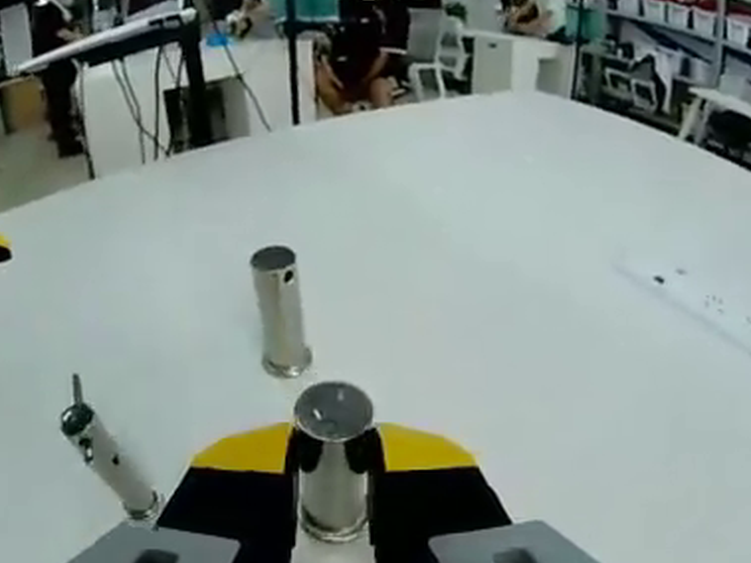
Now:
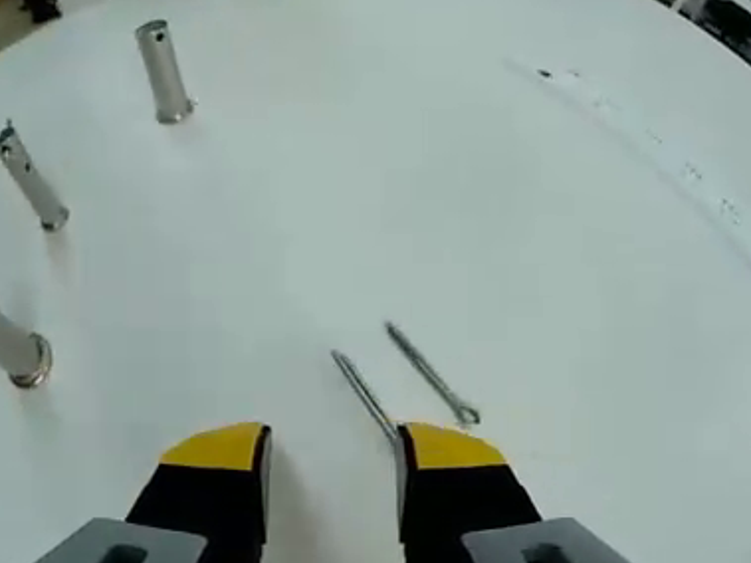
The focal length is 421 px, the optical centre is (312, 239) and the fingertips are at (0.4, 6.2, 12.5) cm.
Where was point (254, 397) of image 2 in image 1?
out of view
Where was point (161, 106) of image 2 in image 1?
[269, 349]
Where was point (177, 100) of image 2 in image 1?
[293, 348]
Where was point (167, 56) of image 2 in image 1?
[292, 299]
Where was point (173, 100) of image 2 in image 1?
[288, 347]
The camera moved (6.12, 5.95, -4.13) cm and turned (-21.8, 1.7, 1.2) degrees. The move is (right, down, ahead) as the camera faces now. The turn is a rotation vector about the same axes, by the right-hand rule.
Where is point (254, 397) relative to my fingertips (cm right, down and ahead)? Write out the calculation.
In image 1: out of view, so can't triangulate
Depth by eye ≈ 14.5 cm
Right of the camera ≈ -2.1 cm
Down from the camera ≈ 5.8 cm
Offset = (right, down, depth) - fingertips = (-2.1, 5.8, 14.5) - (0.4, 6.2, 12.5) = (-2.5, -0.4, 2.0) cm
Between the fingers? no
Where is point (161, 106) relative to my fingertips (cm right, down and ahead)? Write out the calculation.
In image 1: (269, 349)
Lens distortion: too large to triangulate
Depth by eye ≈ 24.0 cm
Right of the camera ≈ -9.4 cm
Down from the camera ≈ -8.3 cm
Offset = (right, down, depth) - fingertips = (-9.4, -8.3, 24.0) - (0.4, 6.2, 12.5) = (-9.8, -14.5, 11.5) cm
Between the fingers? no
